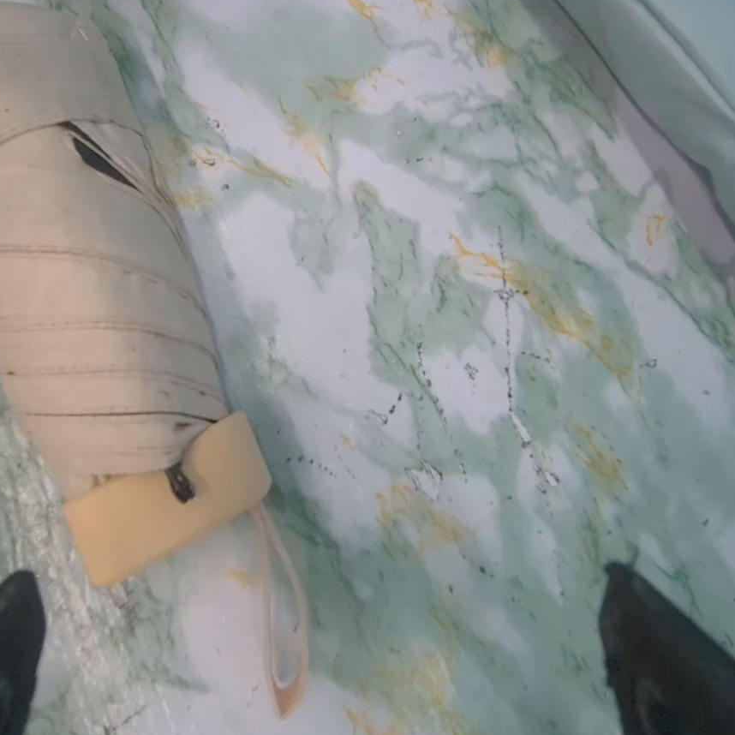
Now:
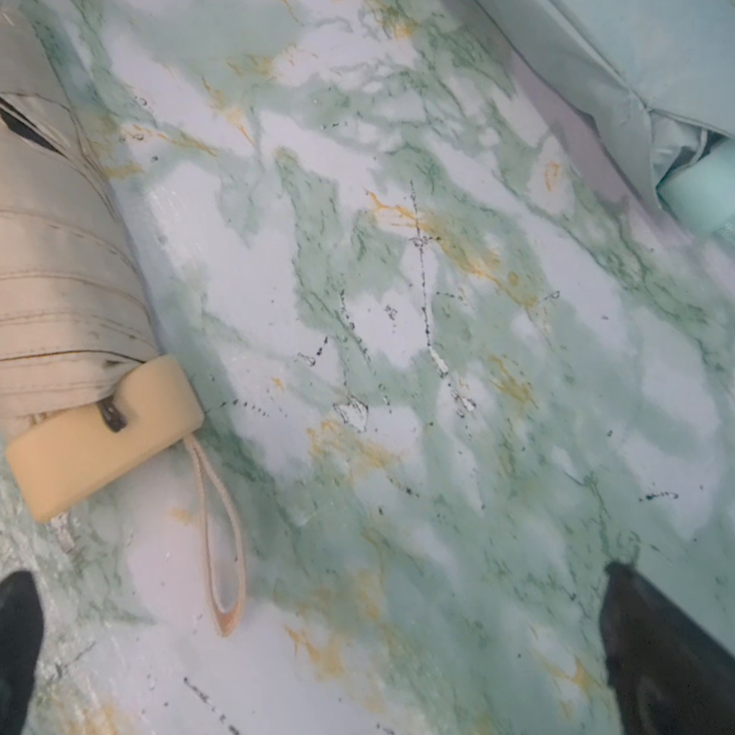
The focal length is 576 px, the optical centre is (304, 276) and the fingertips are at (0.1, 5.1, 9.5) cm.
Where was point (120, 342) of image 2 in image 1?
[190, 400]
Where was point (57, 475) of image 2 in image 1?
[118, 540]
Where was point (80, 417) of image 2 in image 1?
[147, 482]
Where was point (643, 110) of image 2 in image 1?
out of view
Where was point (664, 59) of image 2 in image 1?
out of view
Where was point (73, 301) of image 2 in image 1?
[144, 357]
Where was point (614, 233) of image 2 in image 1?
[720, 298]
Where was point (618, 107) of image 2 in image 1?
out of view
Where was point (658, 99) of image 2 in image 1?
out of view
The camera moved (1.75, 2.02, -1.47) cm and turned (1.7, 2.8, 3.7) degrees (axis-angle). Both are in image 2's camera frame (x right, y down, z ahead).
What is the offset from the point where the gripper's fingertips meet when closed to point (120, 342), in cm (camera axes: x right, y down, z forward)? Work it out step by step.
Same point in image 1: (190, 400)
Lens distortion: small
With the camera's turn undone = (190, 400) rotated by (-1.7, -2.8, -3.7) degrees = (169, 428)
Disparity in y = 428 - 342 = 86 px
Pixels from centre = 428 - 276 = 152 px
Depth = (focal length × move down - pixels from centre × move ahead) / disparity = (576 × 2.02 - 152 × (-1.47)) / 86 = (1163.52 - (-223.44)) / 86 = 1386.96 / 86 = 16.1 cm
Right of the camera ≈ -5.2 cm
Down from the camera ≈ 1.7 cm
Offset = (right, down, depth) - fingertips = (-5.2, 1.7, 16.1) - (0.1, 5.1, 9.5) = (-5.3, -3.4, 6.6) cm
Between the fingers? no
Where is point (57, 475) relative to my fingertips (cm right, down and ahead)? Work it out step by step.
Same point in image 1: (118, 540)
Lens distortion: small
With the camera's turn undone = (118, 540) rotated by (-1.7, -2.8, -3.7) degrees = (102, 578)
Disparity in y = 578 - 475 = 103 px
Pixels from centre = 578 - 276 = 302 px
Depth = (focal length × move down - pixels from centre × move ahead) / disparity = (576 × 2.02 - 302 × (-1.47)) / 103 = (1163.52 - (-443.94)) / 103 = 1607.46 / 103 = 15.6 cm
Right of the camera ≈ -6.7 cm
Down from the camera ≈ 5.0 cm
Offset = (right, down, depth) - fingertips = (-6.7, 5.0, 15.6) - (0.1, 5.1, 9.5) = (-6.8, -0.1, 6.1) cm
Between the fingers? no
